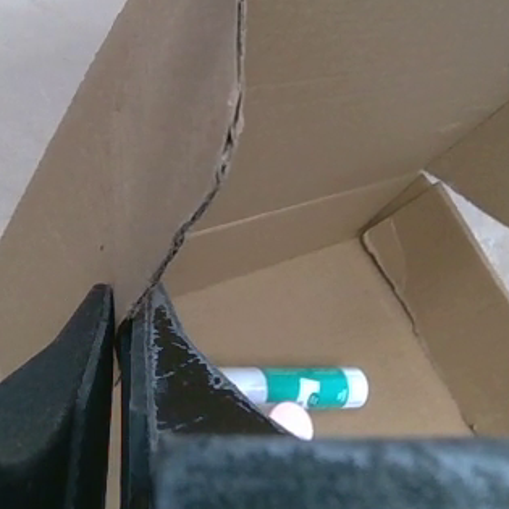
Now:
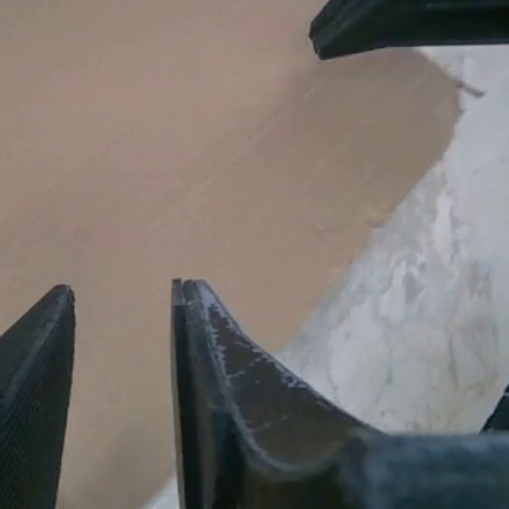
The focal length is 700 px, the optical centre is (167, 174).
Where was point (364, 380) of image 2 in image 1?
out of view
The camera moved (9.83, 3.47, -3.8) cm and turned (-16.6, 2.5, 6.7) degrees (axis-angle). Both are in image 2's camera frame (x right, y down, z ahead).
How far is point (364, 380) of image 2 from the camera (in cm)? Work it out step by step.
Same point in image 1: out of view, so can't triangulate
Depth by eye ~ 41.6 cm
